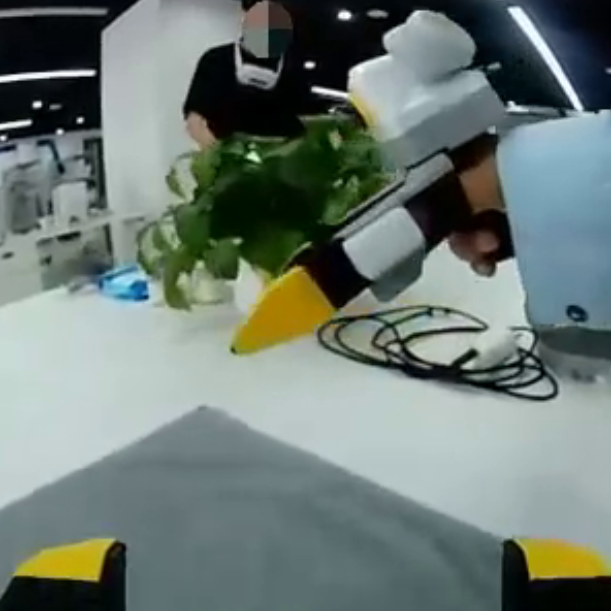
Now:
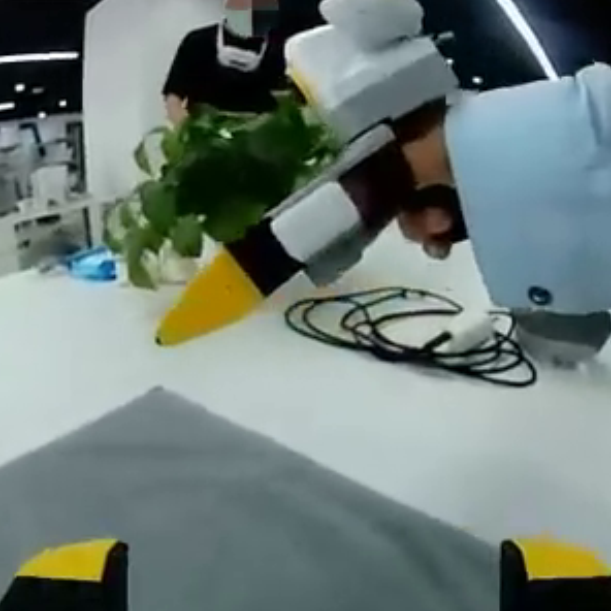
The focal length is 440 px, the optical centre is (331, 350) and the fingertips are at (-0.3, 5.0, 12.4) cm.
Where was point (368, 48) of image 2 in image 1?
[427, 81]
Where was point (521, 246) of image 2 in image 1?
[560, 267]
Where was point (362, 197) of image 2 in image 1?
[424, 221]
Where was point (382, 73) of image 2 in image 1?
[441, 105]
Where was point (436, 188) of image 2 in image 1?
[489, 213]
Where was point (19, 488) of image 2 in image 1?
[72, 503]
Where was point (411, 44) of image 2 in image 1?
[464, 76]
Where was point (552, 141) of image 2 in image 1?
[591, 171]
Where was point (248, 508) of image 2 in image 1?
[295, 521]
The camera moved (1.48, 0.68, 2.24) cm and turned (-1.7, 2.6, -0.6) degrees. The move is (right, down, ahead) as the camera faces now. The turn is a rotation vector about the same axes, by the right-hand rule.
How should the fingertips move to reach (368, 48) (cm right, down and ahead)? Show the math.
Match in image 1: (427, 81)
Lens distortion: too large to triangulate
Depth by eye ≈ 16.8 cm
Right of the camera ≈ 1.7 cm
Down from the camera ≈ -14.0 cm
From the fingertips = (right, down, depth) - fingertips = (1.7, -14.0, 16.8) - (-0.3, 5.0, 12.4) = (2.0, -19.0, 4.4) cm
Between the fingers? no
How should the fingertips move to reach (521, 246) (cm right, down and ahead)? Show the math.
Match in image 1: (560, 267)
Lens distortion: too large to triangulate
Depth by eye ≈ 17.5 cm
Right of the camera ≈ 8.3 cm
Down from the camera ≈ -4.5 cm
From the fingertips = (right, down, depth) - fingertips = (8.3, -4.5, 17.5) - (-0.3, 5.0, 12.4) = (8.6, -9.5, 5.1) cm
Between the fingers? no
